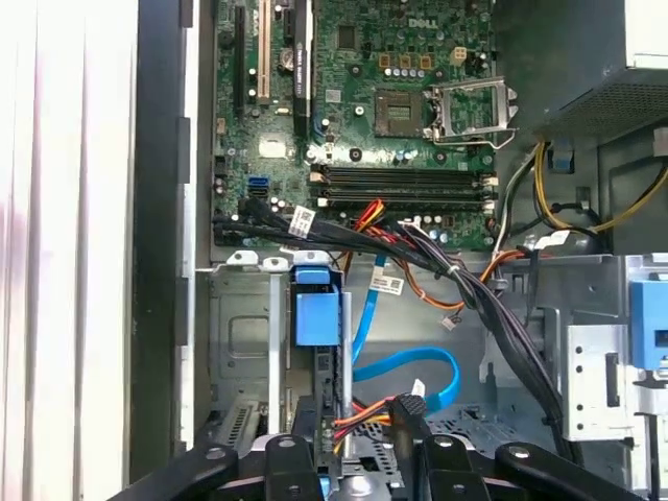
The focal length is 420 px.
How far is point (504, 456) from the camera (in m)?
0.108
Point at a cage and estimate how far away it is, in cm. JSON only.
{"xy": [245, 334], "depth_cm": 35.7}
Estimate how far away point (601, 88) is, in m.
0.255
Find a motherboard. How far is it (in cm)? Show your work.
Location: (397, 103)
Edges: (216, 118), (505, 126)
Span in pixels = √((505 − 216)² + (126 − 118)²) = 289 px
Physical span ≈ 24.1 cm
Distance = focal length × physical span / span in pixels = 420 × 24.1 / 289 = 35.0 cm
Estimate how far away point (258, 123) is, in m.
0.349
